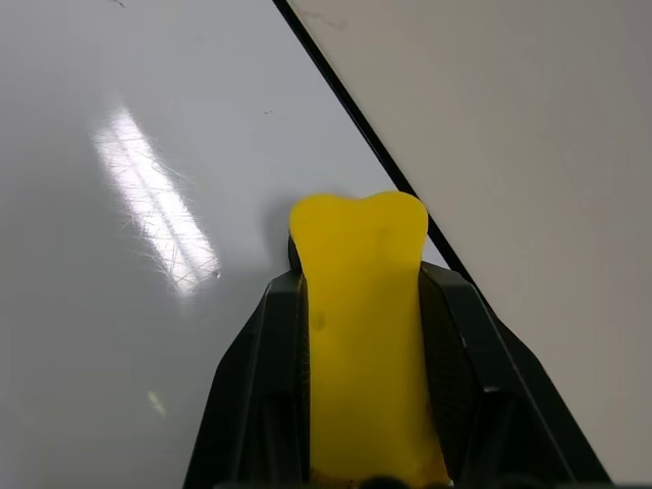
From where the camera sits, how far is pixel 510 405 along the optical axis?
0.061 m

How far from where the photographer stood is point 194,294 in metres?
0.103

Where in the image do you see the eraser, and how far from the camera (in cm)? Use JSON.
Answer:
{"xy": [361, 307], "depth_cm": 8.9}

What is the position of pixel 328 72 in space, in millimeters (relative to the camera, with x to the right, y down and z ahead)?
(3, -57, 132)

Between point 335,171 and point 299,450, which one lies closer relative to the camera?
point 299,450

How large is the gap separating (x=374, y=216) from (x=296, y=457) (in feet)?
0.181

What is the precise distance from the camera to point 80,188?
0.103 metres

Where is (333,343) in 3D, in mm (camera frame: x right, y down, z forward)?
(3, 21, 85)

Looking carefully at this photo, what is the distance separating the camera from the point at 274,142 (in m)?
0.119

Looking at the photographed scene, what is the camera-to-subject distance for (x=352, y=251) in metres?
0.093

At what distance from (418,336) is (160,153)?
0.083 m

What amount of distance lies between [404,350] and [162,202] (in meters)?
0.073

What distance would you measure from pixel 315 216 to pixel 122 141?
2.29 inches

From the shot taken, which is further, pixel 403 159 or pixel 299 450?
pixel 403 159

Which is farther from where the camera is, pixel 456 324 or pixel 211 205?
pixel 211 205

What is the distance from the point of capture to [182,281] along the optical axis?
4.08 inches

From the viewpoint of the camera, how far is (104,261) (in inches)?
3.94

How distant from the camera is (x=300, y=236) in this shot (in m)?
0.094
